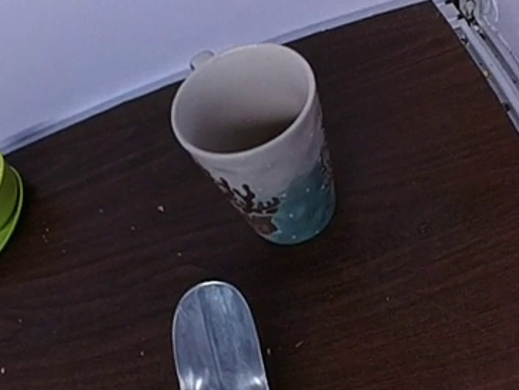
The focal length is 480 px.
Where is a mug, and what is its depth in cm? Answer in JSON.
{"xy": [245, 112], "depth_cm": 33.3}
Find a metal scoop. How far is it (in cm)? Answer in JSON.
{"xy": [217, 340], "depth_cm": 31.4}
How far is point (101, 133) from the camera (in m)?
0.532
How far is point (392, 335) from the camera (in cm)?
32.2
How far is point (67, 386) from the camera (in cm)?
38.4
